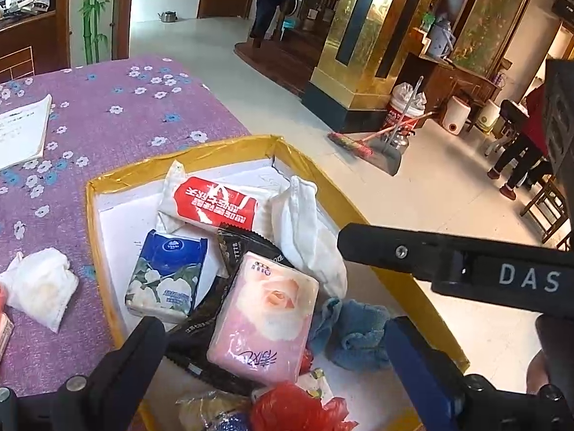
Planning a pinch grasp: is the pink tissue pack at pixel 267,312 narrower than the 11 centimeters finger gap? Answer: Yes.
